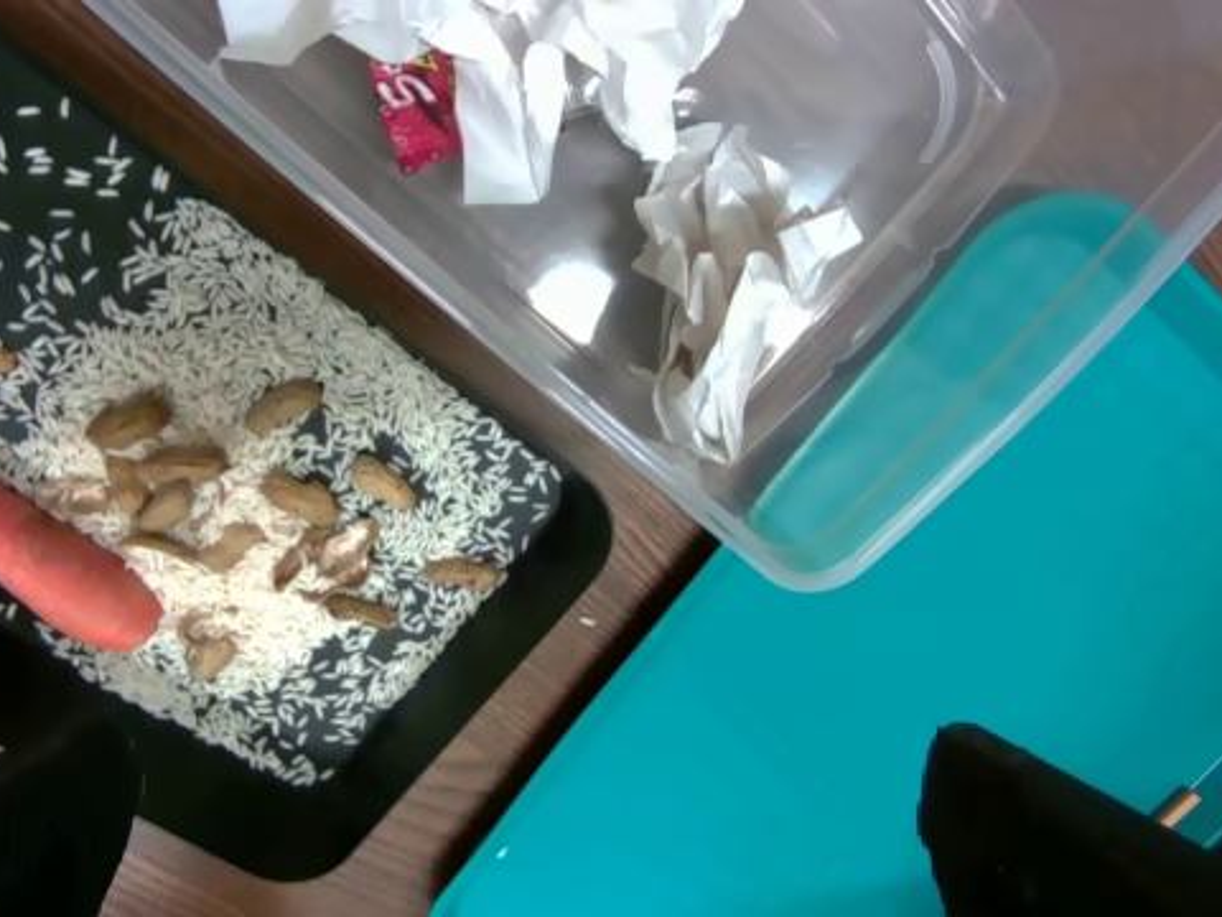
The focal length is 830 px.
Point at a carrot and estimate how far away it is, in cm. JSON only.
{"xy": [62, 574], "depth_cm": 26.9}
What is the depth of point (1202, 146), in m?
0.20
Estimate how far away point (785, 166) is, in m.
0.28
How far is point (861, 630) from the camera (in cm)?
34.3
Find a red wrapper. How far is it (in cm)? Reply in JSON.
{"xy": [413, 85], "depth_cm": 22.5}
